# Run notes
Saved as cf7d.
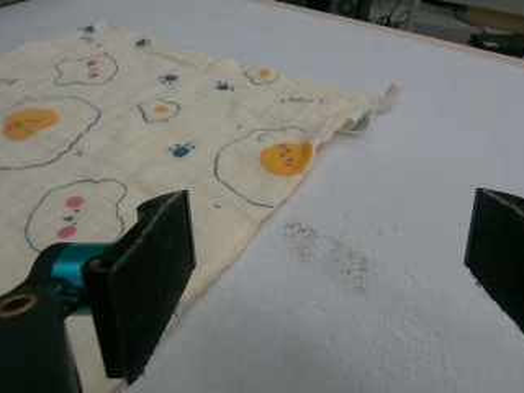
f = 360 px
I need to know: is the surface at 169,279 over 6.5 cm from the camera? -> yes
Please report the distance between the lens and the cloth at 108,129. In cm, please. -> 25.3
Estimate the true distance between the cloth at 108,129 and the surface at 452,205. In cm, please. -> 22.7
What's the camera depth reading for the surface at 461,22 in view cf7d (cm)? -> 211.1
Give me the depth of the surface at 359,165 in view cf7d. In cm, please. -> 22.1
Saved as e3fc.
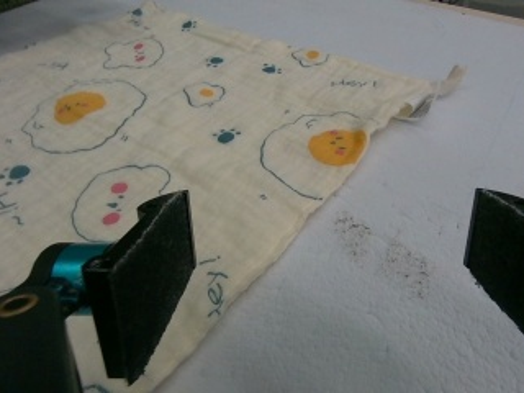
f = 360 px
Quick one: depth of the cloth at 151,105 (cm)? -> 25.2
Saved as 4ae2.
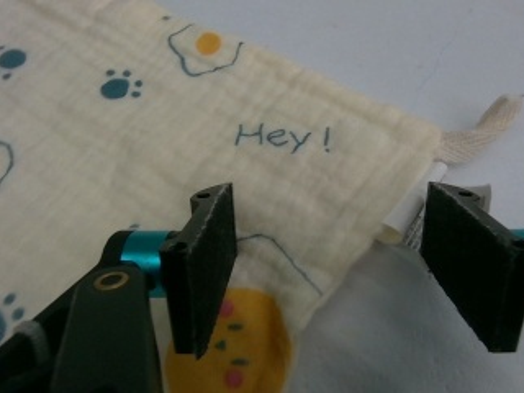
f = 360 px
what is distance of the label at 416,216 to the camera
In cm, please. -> 9.3
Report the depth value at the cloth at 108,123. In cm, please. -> 13.2
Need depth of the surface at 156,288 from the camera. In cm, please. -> 7.2
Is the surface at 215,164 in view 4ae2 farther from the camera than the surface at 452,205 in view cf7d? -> no
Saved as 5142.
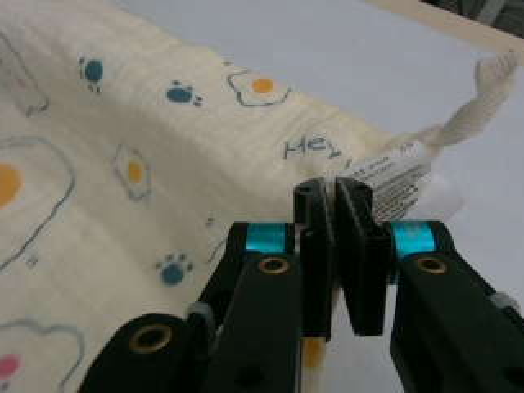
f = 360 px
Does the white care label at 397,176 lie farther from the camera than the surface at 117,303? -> no
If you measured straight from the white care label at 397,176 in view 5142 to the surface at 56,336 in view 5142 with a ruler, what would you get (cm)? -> 14.3
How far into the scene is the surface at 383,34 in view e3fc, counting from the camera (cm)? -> 30.2
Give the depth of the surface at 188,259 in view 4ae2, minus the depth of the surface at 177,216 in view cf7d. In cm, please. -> -2.9
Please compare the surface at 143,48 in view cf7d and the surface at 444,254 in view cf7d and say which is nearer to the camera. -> surface at 444,254 in view cf7d
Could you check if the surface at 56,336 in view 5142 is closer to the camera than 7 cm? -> no
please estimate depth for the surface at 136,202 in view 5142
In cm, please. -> 17.6
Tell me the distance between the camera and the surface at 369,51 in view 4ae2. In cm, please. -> 13.8
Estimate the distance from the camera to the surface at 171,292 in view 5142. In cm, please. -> 15.3
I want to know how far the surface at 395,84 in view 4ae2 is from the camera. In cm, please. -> 13.0
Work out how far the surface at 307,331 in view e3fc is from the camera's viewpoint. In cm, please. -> 13.7
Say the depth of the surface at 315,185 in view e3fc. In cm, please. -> 18.8
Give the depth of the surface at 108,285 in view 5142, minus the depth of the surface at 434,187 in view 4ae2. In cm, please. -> 7.2
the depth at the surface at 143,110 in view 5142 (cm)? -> 15.1
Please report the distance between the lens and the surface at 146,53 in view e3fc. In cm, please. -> 30.8
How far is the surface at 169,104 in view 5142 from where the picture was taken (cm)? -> 14.5
